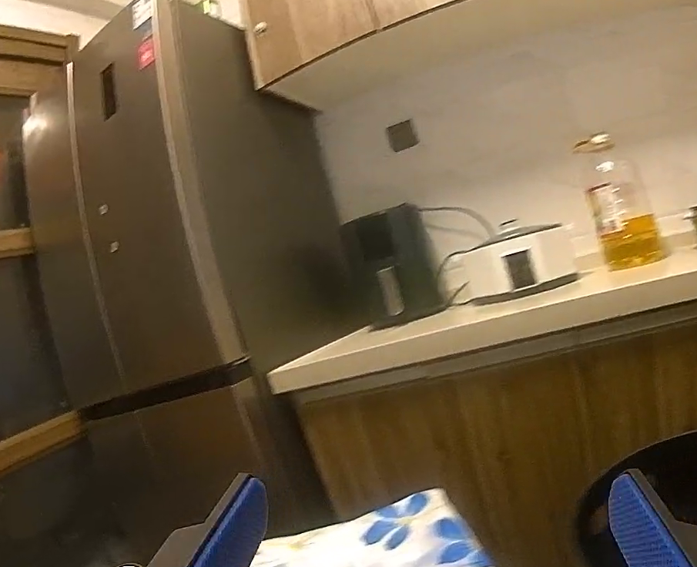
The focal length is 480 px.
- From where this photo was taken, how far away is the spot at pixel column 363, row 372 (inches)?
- approximately 36.7 in
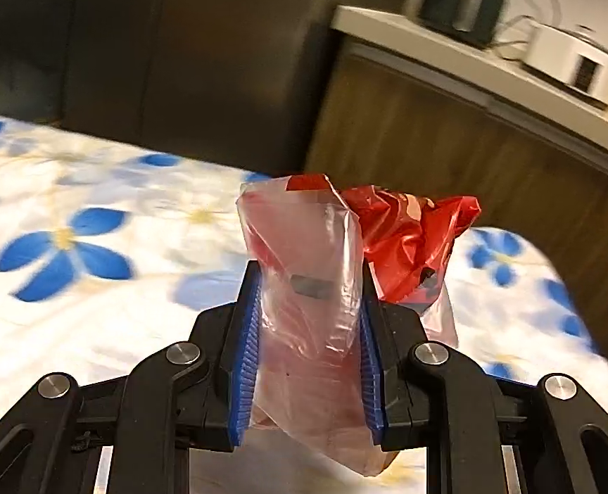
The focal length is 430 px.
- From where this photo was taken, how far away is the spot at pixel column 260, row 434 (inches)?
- approximately 8.1 in
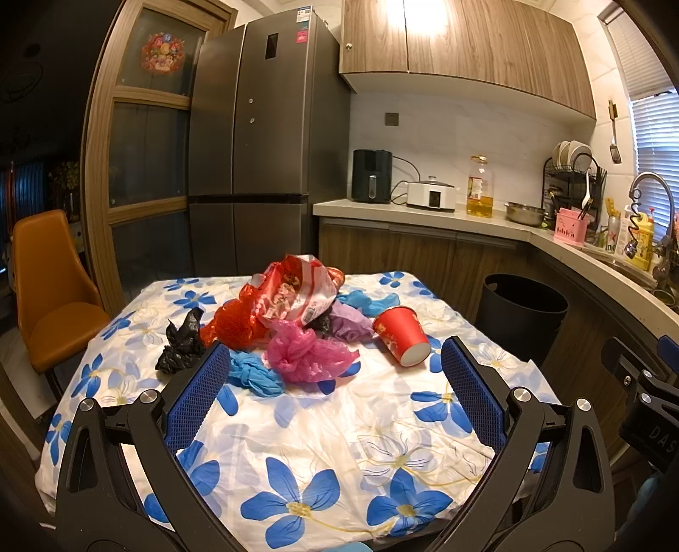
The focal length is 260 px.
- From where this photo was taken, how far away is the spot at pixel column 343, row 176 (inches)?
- approximately 59.0 in
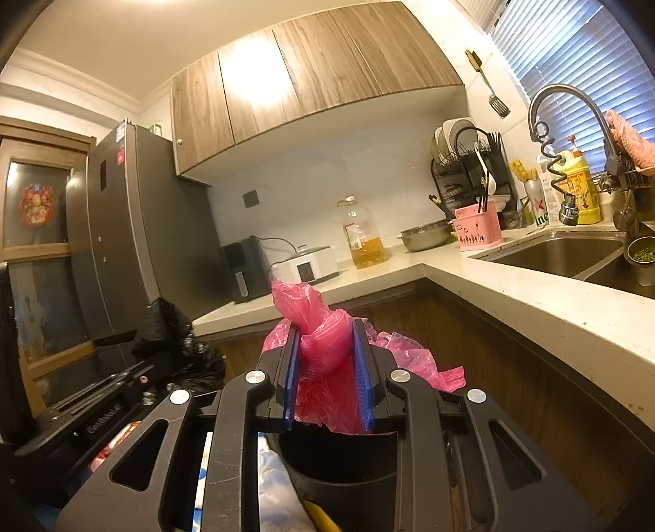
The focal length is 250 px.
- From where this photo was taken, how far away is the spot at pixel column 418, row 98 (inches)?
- approximately 39.6 in
